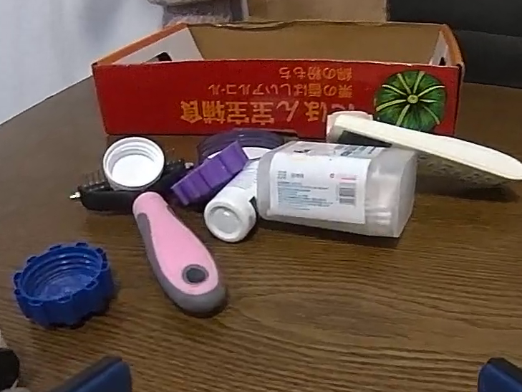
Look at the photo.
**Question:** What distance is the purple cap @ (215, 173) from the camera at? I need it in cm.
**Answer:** About 32.2 centimeters

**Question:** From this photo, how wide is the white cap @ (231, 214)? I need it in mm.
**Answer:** About 29 millimeters

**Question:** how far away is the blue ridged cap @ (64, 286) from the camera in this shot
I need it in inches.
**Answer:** About 10.1 inches

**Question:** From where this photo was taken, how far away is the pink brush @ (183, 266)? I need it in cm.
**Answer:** About 25.7 centimeters

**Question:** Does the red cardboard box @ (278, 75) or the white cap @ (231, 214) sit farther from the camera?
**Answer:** The red cardboard box

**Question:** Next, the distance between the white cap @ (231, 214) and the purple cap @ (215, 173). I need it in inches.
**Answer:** About 1.5 inches

